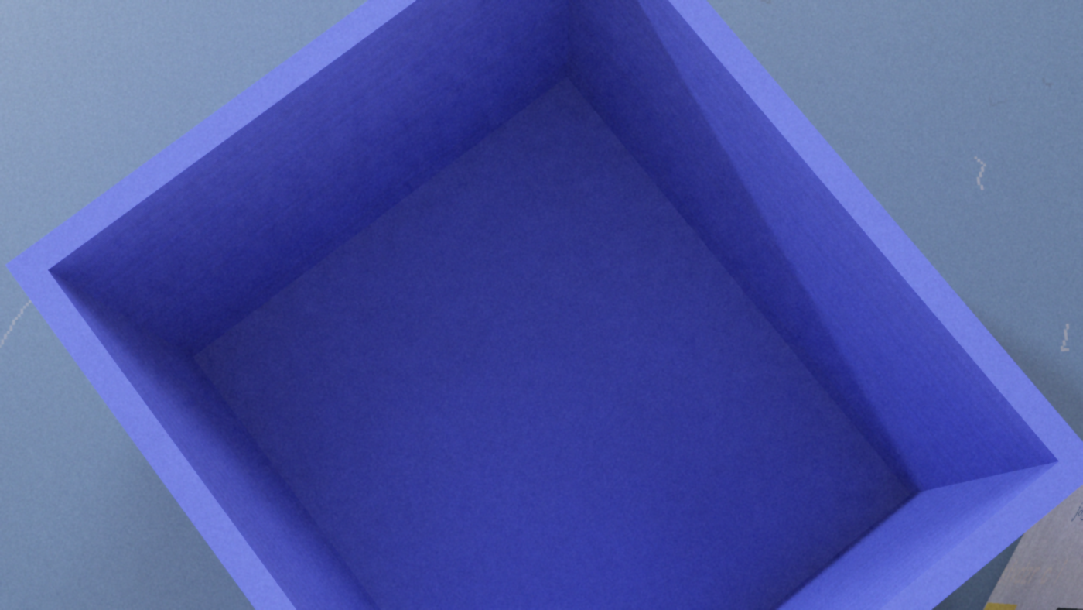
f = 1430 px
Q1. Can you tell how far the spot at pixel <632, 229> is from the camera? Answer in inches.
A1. 11.1 in

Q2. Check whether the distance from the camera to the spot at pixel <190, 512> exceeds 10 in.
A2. no

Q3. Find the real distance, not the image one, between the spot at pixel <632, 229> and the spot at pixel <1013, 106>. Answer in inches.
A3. 3.2 in

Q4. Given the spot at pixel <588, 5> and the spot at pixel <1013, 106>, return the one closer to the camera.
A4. the spot at pixel <588, 5>

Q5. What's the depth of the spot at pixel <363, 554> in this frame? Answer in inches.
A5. 10.6 in

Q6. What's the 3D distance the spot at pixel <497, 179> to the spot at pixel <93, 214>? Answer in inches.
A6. 4.0 in

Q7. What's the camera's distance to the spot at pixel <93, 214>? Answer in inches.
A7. 7.8 in

